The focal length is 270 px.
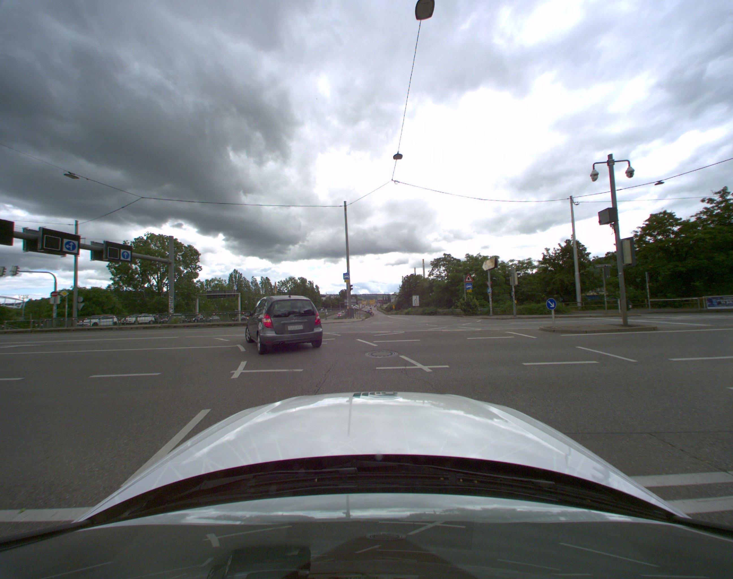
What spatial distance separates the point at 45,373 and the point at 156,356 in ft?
6.54

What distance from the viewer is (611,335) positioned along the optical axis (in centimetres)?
843

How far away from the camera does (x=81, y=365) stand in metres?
6.99

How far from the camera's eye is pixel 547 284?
3156 cm

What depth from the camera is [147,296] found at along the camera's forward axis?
60659 mm

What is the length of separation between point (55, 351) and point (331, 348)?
10.2m

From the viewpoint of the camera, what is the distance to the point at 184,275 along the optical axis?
60768 mm

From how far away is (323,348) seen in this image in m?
7.85

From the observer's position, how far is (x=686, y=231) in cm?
2464

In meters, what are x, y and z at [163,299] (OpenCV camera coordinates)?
(-43.68, 2.46, 57.49)

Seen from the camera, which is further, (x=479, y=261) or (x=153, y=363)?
(x=479, y=261)

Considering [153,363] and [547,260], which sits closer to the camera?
[153,363]

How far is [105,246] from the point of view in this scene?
1831 cm

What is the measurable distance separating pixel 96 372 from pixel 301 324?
4481 mm

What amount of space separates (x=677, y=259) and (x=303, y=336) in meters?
32.9

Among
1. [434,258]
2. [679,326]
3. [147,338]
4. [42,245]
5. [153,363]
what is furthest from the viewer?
[434,258]

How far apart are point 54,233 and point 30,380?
15.5 m

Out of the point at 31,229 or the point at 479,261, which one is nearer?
the point at 31,229

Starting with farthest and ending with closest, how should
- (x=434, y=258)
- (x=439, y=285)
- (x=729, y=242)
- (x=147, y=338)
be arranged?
(x=434, y=258) → (x=439, y=285) → (x=729, y=242) → (x=147, y=338)

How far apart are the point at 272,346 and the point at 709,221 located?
40.5 meters

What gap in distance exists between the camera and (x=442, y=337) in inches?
360

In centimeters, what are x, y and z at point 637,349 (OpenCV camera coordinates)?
(618, 142, 637)

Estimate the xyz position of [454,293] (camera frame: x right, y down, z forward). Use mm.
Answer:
(12554, 860, 41356)
